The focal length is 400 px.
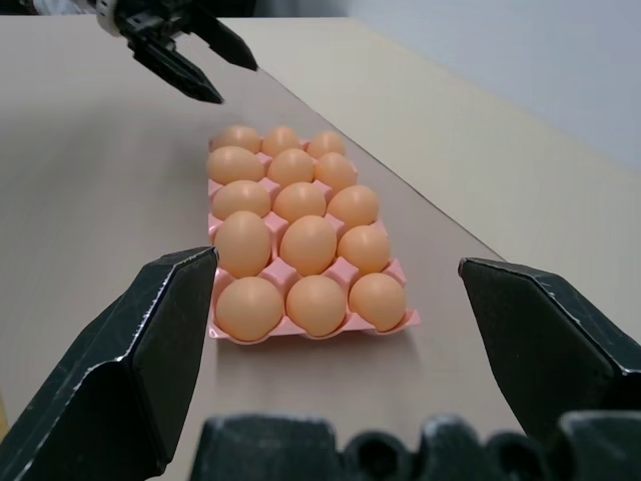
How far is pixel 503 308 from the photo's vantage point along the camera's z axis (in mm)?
83

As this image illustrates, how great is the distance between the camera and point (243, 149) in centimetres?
33.9

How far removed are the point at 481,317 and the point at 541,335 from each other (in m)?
0.023

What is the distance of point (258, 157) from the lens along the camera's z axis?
14.24 inches

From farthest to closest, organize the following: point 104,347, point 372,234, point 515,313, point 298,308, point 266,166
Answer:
point 266,166 > point 372,234 > point 298,308 > point 515,313 > point 104,347

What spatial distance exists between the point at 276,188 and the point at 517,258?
0.735ft

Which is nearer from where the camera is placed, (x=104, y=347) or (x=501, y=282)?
(x=104, y=347)

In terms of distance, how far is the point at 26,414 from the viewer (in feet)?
0.173

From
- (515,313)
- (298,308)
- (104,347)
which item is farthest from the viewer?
(298,308)

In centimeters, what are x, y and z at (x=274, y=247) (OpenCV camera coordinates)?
(-2.9, 0.6, 28.4)

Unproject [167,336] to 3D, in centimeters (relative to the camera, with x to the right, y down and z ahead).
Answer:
(-2.5, 1.7, 6.7)

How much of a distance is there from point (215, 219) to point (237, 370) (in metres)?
0.109

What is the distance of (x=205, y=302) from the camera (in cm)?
9.2

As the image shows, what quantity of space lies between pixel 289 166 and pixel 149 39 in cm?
14.4

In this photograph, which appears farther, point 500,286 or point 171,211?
point 171,211

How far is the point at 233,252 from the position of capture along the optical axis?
0.851 ft

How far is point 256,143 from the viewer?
14.99 inches

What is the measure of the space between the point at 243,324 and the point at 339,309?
0.057 metres

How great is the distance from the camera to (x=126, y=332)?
0.060 metres

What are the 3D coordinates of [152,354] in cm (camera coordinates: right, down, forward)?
(-2.6, 1.8, 6.2)

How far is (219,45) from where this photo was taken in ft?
1.214

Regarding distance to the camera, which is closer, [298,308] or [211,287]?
[211,287]

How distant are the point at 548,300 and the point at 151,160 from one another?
0.375 meters
